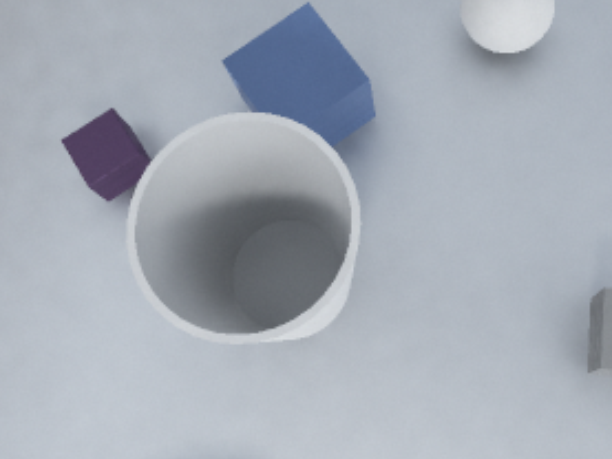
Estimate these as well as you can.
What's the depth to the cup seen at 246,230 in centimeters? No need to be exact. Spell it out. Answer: Forty centimetres
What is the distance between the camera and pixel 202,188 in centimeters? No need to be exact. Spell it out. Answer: Thirty-five centimetres
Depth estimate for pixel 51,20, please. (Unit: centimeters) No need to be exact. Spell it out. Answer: Forty-five centimetres
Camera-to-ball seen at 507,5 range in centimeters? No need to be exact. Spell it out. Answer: Thirty-eight centimetres
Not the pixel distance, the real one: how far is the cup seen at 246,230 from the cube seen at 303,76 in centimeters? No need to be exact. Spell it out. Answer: Seven centimetres
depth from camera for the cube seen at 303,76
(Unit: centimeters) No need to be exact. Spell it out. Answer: Thirty-eight centimetres
